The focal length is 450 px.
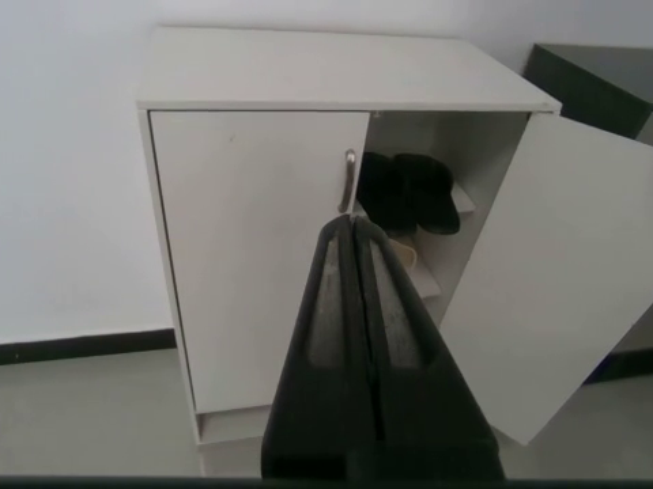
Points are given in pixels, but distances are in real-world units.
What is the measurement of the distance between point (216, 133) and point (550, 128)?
405 millimetres

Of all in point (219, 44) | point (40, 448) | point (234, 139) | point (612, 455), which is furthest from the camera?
point (612, 455)

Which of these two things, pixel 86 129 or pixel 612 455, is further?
pixel 612 455

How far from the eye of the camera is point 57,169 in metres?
0.723

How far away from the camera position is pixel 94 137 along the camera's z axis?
2.311ft

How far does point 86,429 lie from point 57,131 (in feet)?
1.997

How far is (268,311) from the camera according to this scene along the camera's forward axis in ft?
2.181

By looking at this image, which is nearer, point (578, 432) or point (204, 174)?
point (204, 174)

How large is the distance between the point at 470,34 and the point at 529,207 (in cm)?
32.3

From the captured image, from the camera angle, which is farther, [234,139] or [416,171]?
[416,171]

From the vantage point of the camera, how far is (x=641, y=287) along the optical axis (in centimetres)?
58.8

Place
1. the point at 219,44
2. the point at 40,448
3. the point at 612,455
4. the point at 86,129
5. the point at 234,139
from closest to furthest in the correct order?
the point at 234,139
the point at 219,44
the point at 86,129
the point at 40,448
the point at 612,455

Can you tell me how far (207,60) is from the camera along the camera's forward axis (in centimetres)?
52.9

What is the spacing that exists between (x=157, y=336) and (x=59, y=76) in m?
0.594

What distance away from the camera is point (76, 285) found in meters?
0.882

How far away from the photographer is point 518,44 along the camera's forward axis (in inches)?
30.50

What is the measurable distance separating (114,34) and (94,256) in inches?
16.45

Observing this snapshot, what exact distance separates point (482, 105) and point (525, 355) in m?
0.436

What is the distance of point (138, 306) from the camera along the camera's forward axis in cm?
95.4

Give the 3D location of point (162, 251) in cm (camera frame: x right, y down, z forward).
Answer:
(-19.9, 0.9, 53.1)

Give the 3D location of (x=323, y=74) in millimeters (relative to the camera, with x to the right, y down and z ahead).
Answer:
(-5, -204, 533)

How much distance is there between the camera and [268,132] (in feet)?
1.554

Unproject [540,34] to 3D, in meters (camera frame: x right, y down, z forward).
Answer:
(0.367, -0.362, 0.773)
